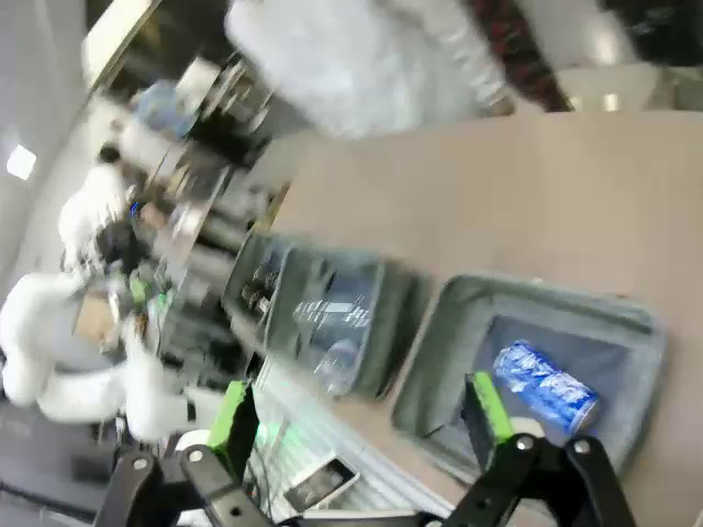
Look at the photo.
### Is point <511, 32> nearer to the point the photo was taken from than the basket at pixel <439, 342>?
no

### what is distance between the blue can at pixel <544, 384> and the basket at pixel <439, 342>
Report lengths in mm.
I'd say 159 millimeters.

### Between point <511, 32> and point <625, 187>, what's the distance? Report lengths in mm.
Roughly 840 millimeters in a straight line.

### Please tell me whether the blue can at pixel <544, 384> or point <307, 67> is farther from the camera.
Point <307, 67>.

### What is the depth value of point <520, 355>? Report lengths in mm.
Depth: 412 millimeters.

### what depth is point <211, 313> at
Report lengths in mm.
2485 millimeters or so.

